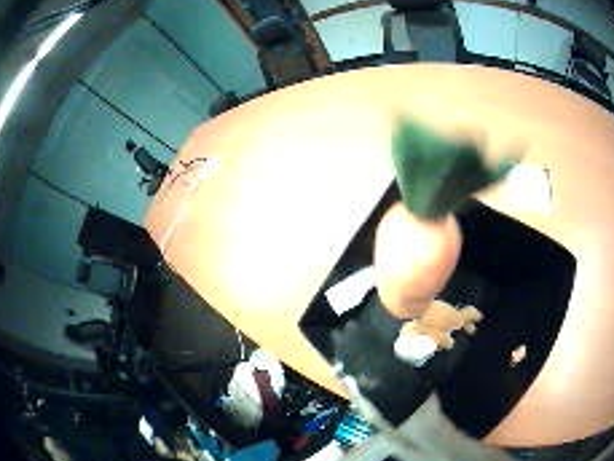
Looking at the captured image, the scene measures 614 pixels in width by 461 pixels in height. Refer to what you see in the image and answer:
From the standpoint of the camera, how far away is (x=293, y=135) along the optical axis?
0.941 m

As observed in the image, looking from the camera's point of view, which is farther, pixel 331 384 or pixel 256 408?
pixel 256 408

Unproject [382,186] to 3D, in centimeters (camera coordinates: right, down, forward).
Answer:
(23.5, -14.2, 60.4)

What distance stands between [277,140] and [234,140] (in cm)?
44.9

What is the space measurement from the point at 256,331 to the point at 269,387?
2.148 feet

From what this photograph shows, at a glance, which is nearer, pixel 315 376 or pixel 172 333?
pixel 315 376

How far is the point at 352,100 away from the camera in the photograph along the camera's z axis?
0.851 m

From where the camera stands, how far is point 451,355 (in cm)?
33.7

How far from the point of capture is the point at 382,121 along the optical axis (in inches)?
27.95

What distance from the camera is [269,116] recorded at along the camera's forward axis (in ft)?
3.808

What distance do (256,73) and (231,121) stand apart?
2982 millimetres

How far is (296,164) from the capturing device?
83.9 centimetres

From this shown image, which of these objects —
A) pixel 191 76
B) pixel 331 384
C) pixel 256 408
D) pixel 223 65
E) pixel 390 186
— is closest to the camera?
pixel 390 186

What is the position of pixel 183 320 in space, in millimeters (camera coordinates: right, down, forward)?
(-1497, 1055, 2082)

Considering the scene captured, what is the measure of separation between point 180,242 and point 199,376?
1482 mm

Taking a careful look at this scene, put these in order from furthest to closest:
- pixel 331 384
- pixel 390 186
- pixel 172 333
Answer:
pixel 172 333 → pixel 331 384 → pixel 390 186

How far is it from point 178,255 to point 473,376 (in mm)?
1334

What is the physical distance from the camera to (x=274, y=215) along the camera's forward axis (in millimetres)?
778

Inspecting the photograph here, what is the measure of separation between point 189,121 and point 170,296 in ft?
15.120

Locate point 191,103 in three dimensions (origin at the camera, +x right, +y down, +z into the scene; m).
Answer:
(-3.136, -3.416, 4.473)

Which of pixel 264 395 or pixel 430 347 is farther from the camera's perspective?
pixel 264 395

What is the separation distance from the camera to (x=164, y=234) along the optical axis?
1.274 m

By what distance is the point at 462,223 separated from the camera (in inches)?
10.65
